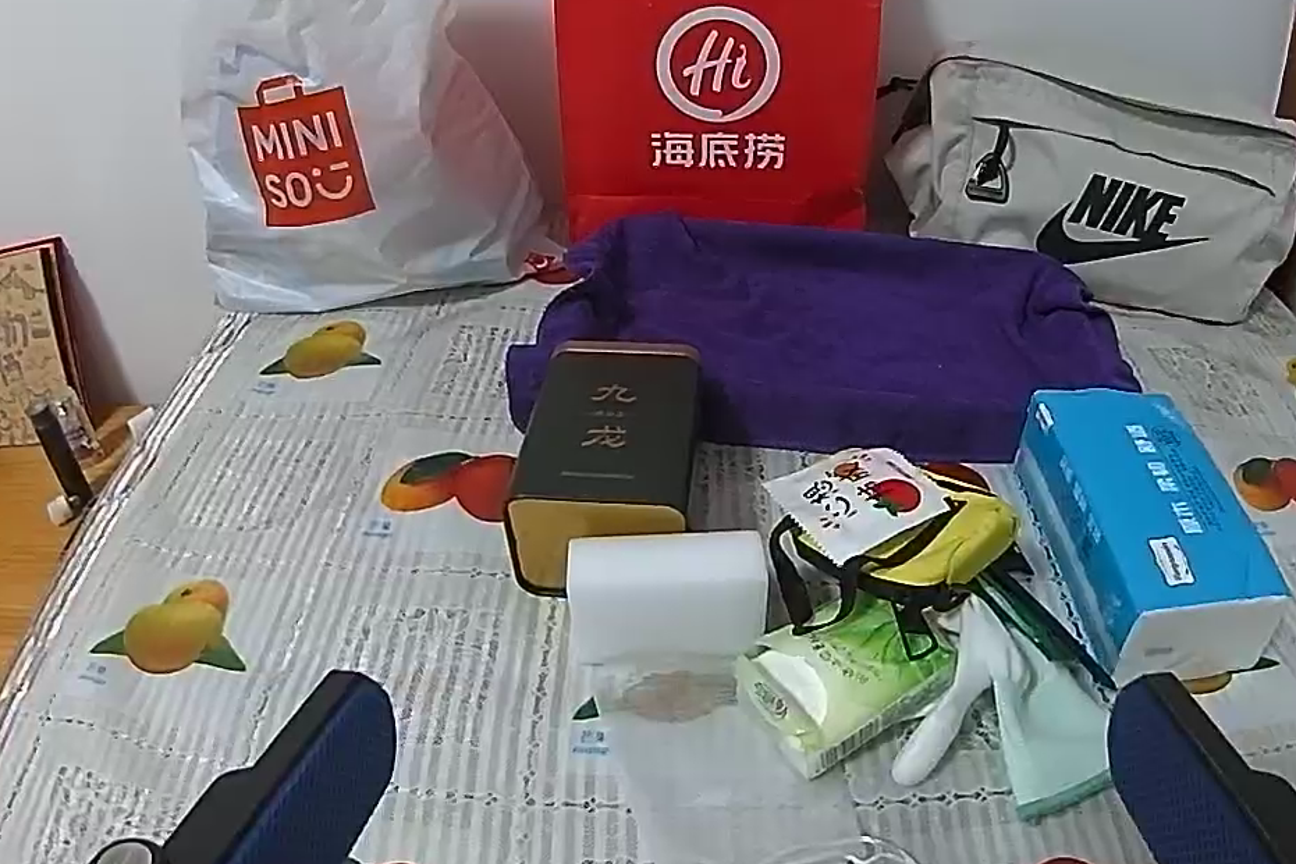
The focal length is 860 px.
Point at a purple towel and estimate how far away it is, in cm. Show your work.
Location: (824, 333)
Endpoints: (541, 316), (1132, 366)
Span in the image = √((1132 − 541)² + (366 − 316)²) = 593 px
Real span ≈ 36.4 cm
Depth = focal length × real span / span in the image = 860 × 36.4 / 593 = 52.8 cm
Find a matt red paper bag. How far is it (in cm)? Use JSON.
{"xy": [721, 53], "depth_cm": 54.7}
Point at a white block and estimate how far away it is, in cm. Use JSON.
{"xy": [670, 589], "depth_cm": 33.5}
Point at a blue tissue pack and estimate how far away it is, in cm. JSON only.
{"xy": [1146, 529], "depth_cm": 35.4}
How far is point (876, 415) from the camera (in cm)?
46.2
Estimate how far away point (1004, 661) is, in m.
0.320
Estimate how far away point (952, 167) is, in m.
0.627
